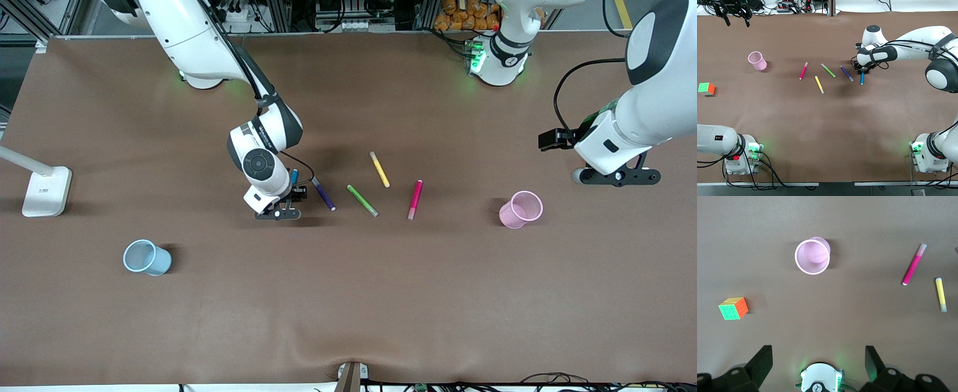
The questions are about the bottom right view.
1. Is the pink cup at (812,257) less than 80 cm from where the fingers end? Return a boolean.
true
